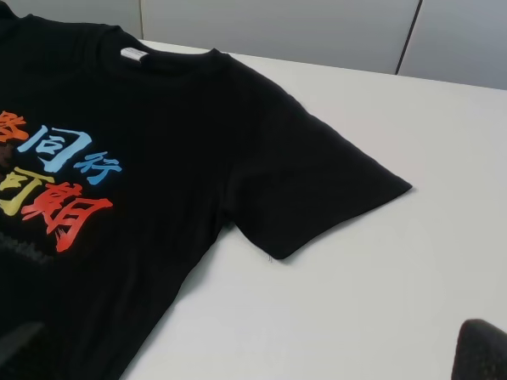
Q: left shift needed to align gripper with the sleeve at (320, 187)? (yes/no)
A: no
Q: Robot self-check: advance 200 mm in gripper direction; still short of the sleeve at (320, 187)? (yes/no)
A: yes
